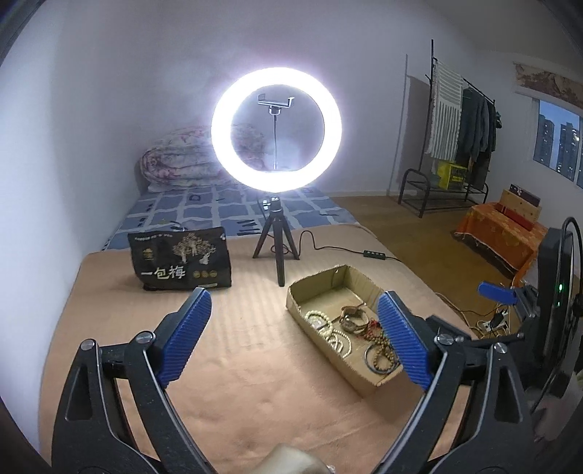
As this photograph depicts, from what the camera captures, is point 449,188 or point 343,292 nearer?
point 343,292

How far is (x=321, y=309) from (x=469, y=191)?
9.703 ft

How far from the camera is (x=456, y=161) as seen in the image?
6.359 ft

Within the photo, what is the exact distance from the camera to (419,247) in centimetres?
137.4

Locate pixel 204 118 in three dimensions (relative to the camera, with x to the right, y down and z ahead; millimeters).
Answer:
(-608, -779, 1350)

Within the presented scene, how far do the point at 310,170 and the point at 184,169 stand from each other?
35.26 inches

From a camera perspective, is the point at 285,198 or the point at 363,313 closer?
the point at 363,313

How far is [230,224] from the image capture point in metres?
0.81

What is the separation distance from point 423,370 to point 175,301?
50.8 cm

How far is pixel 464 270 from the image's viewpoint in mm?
1133

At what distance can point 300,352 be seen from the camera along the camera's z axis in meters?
0.37

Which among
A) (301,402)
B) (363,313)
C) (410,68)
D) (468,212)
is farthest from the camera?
(410,68)

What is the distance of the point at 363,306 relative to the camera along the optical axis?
1.535 feet

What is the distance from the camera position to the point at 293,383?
0.31 meters

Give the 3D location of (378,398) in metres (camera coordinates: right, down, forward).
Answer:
(0.145, 0.283, 0.277)

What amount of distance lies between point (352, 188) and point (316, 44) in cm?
137.1

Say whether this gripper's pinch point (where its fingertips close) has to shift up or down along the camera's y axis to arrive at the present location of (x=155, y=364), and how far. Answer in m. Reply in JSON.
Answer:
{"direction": "down", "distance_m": 0.017}

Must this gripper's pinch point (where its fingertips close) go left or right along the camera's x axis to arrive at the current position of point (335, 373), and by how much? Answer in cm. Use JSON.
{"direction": "right", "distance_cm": 7.5}

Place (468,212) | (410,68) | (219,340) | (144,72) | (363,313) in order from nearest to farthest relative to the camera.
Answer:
(219,340) → (363,313) → (144,72) → (468,212) → (410,68)

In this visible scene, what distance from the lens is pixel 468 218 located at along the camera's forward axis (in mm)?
1369

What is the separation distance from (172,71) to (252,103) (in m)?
1.31

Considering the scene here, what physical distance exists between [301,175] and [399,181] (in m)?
2.18

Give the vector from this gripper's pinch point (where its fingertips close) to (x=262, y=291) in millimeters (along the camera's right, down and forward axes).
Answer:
(-68, 109, 377)

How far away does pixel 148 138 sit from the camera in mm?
1143

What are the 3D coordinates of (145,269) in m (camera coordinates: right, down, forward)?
(-0.339, 0.092, 0.435)

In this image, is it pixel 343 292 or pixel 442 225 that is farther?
pixel 442 225

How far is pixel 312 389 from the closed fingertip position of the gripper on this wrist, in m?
0.28
